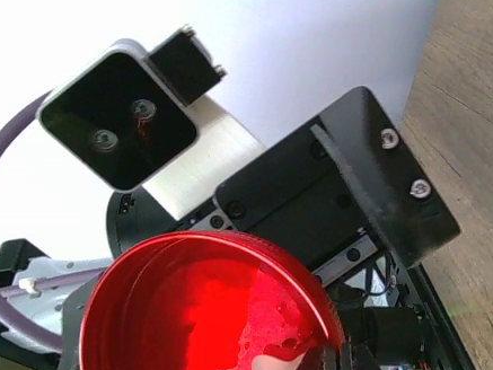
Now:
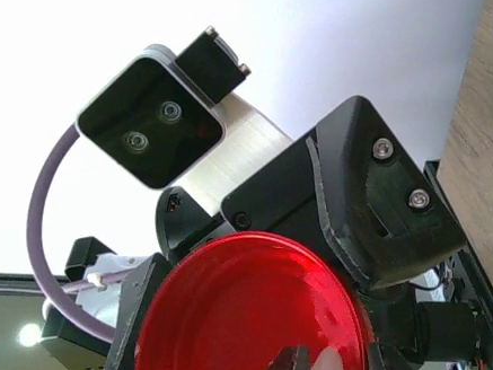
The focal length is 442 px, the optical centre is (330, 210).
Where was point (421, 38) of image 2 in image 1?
[371, 50]
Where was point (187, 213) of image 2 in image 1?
[144, 214]
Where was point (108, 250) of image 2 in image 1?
[42, 254]
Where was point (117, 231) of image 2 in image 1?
[41, 232]
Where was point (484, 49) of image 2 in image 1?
[432, 64]
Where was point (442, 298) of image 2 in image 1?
[386, 303]
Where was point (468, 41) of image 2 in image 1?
[415, 56]
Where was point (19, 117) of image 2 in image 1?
out of view
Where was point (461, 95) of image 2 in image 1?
[408, 107]
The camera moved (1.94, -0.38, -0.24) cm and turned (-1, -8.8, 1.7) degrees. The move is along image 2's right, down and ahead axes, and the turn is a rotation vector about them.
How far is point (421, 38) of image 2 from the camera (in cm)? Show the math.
Same point in image 1: (371, 50)
Lens distortion: small
Corrected for the turn = (371, 50) rotated by (1, 8.8, -1.7) degrees = (436, 35)
Parallax in x = 436 − 421 = 15 px
Pixels from centre = 436 − 330 = 106 px
Depth = (focal length × move right − pixels from centre × move ahead) ÷ parallax = (442 × 1.94 − 106 × (-0.24)) ÷ 15 = (857.48 − (-25.44)) ÷ 15 = 882.92 ÷ 15 = 58.9 cm
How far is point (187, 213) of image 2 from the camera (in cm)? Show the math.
Same point in image 1: (144, 214)
Lens distortion: small
Corrected for the turn = (144, 214) rotated by (1, 8.8, -1.7) degrees = (220, 211)
Parallax in x = 220 − 187 = 33 px
Pixels from centre = 220 − 330 = -110 px
Depth = (focal length × move right − pixels from centre × move ahead) ÷ parallax = (442 × 1.94 − (-110) × (-0.24)) ÷ 33 = (857.48 − 26.4) ÷ 33 = 831.08 ÷ 33 = 25.2 cm
